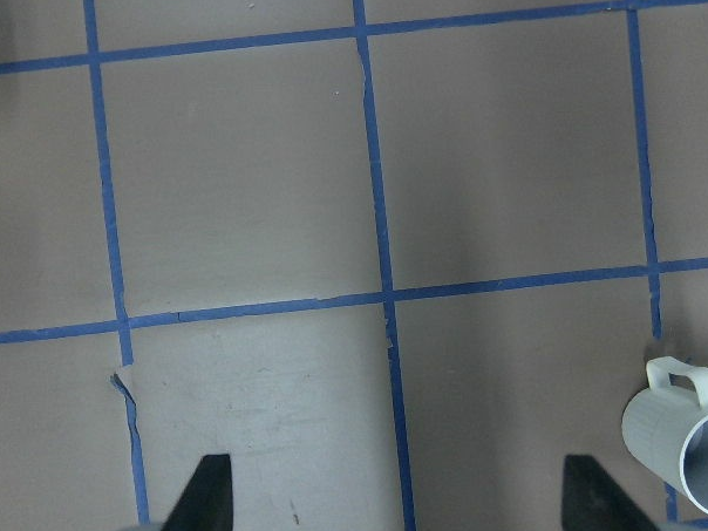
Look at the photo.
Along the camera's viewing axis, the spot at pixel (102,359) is 48.8 centimetres out.
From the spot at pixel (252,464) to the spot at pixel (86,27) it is 41.9 centimetres.
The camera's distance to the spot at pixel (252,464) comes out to 49.0 centimetres.
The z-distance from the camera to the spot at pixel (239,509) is 49.1 centimetres.
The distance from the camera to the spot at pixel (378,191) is 48.9 centimetres.
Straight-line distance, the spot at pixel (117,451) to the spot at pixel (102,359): 8.5 centimetres.
